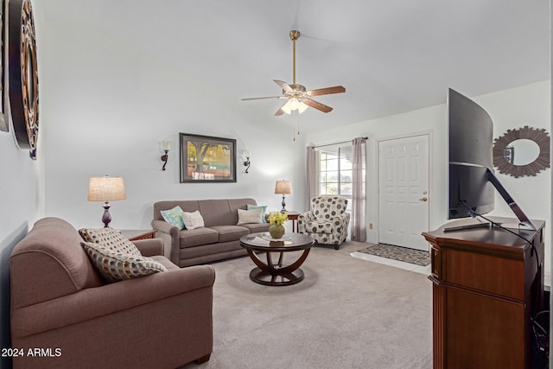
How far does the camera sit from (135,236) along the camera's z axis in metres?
3.42

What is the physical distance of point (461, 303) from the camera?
1.20m

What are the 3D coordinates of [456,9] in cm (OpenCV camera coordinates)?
(166, -161, 255)

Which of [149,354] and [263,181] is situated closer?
[149,354]

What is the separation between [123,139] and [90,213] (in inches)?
46.2

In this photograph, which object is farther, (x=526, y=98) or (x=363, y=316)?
(x=526, y=98)

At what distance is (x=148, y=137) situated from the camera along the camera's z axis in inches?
173

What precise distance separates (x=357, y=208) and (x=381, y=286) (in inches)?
98.1

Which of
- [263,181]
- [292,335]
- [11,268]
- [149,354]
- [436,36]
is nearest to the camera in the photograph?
[11,268]

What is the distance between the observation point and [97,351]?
4.41 feet

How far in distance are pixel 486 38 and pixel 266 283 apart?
3.45 m

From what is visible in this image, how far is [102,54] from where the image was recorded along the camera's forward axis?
13.1 ft

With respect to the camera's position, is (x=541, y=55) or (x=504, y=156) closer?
(x=541, y=55)

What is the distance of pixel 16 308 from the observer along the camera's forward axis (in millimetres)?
1172

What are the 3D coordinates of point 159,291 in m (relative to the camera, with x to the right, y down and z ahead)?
(-0.64, 0.59, 1.52)

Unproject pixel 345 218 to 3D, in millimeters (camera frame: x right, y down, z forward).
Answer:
(1256, 616, 5074)

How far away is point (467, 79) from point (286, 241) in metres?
3.09

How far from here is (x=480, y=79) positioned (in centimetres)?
353

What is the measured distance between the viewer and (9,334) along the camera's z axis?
54.7 inches

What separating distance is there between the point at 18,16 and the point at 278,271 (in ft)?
9.70

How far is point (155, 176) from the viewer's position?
4.46 m

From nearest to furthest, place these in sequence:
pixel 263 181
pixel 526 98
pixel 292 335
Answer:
pixel 292 335 → pixel 526 98 → pixel 263 181

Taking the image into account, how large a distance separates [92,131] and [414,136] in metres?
5.01
